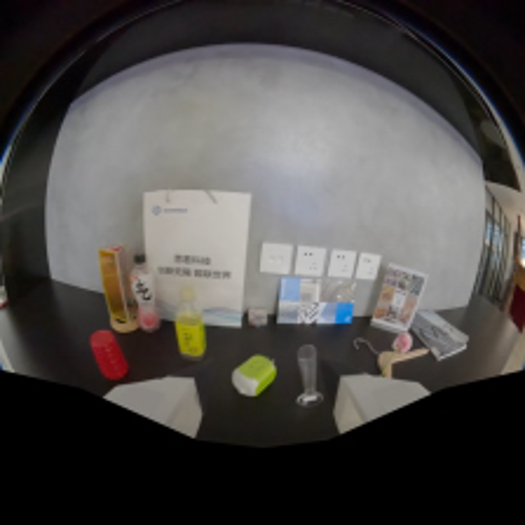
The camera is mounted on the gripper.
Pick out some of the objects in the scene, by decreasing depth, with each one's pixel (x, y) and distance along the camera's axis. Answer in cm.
- white paper bag: [198, 237]; 45.8 cm
- pink ball: [148, 319]; 45.1 cm
- yellow box: [120, 303]; 43.7 cm
- pink ball: [404, 343]; 42.9 cm
- clear bottle: [141, 282]; 41.5 cm
- wooden clothes hanger: [385, 359]; 41.5 cm
- clear bottle: [191, 326]; 36.9 cm
- green and white box: [256, 373]; 32.9 cm
- clear glass cylinder: [310, 397]; 30.3 cm
- red plastic cup: [108, 357]; 27.3 cm
- white paper bag: [172, 401]; 7.0 cm
- white paper bag: [359, 399]; 6.8 cm

